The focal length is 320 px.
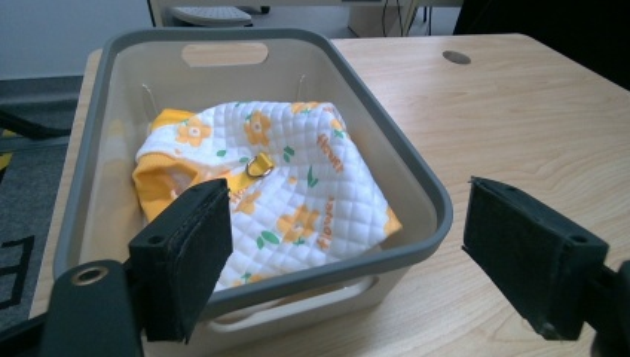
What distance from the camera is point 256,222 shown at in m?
0.204

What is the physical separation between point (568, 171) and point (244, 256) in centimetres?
37.4

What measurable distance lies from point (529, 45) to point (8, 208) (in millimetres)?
1362

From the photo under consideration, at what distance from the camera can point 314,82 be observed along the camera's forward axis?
1.135ft

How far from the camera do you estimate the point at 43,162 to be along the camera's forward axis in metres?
1.027

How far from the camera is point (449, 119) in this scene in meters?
0.406

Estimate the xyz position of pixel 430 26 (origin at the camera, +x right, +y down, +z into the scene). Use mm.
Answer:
(644, -856, 1798)

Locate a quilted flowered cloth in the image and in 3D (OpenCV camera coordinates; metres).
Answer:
[278,194], at (-0.025, 0.010, 0.219)

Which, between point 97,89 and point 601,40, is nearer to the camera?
point 97,89

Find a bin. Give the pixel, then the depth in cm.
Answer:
(416, 179), 20.6 cm

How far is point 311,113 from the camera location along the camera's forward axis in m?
0.220

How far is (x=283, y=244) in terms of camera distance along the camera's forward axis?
19.6 cm

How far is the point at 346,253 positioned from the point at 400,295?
0.087 m

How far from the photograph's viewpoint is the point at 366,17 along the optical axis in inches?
71.53

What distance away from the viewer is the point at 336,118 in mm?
209

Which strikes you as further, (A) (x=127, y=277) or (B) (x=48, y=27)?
(B) (x=48, y=27)

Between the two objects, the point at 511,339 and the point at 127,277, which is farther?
the point at 511,339

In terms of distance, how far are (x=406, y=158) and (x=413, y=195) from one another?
0.025 m

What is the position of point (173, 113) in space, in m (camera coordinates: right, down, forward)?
(-0.132, -0.060, 0.298)
